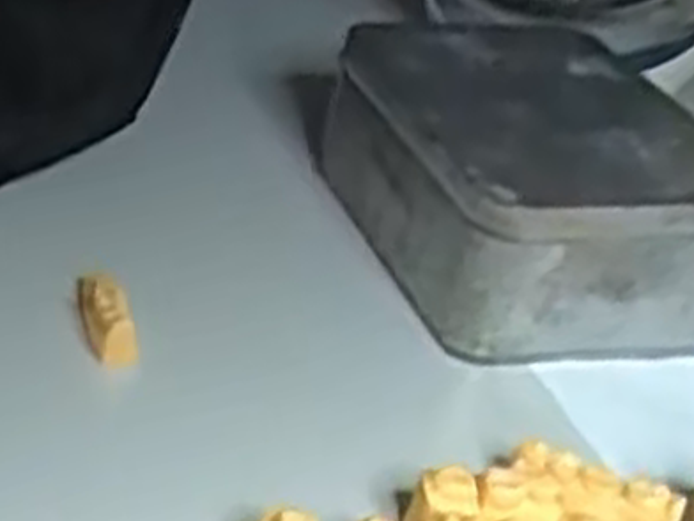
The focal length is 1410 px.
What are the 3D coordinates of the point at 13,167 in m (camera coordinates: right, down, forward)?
(-0.101, -0.029, 0.419)

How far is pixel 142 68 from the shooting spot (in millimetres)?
438

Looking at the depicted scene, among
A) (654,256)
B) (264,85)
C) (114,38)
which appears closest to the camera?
(654,256)

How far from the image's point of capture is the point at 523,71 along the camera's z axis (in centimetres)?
44.6

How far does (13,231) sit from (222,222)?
0.250 feet

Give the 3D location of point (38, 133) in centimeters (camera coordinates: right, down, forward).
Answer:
(-9.2, -3.8, 41.3)

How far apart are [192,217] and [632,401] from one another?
15.4cm

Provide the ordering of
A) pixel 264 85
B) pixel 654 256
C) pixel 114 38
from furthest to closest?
pixel 264 85 → pixel 114 38 → pixel 654 256

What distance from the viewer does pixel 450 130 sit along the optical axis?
1.344 ft

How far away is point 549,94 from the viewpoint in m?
0.439

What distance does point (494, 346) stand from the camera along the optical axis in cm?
39.8

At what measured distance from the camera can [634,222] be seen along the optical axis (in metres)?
0.390

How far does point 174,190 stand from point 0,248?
2.38 inches

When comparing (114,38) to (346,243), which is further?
(346,243)

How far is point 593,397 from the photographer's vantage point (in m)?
0.419

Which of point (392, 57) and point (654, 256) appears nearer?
point (654, 256)

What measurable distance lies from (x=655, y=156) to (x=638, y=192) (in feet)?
0.101

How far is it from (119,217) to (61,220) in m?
0.020

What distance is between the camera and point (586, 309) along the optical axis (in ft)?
1.320

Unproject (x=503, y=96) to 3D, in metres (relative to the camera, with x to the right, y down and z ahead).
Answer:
(0.046, -0.048, 0.434)

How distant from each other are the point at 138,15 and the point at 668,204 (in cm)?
17.0

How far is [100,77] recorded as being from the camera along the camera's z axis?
0.425m
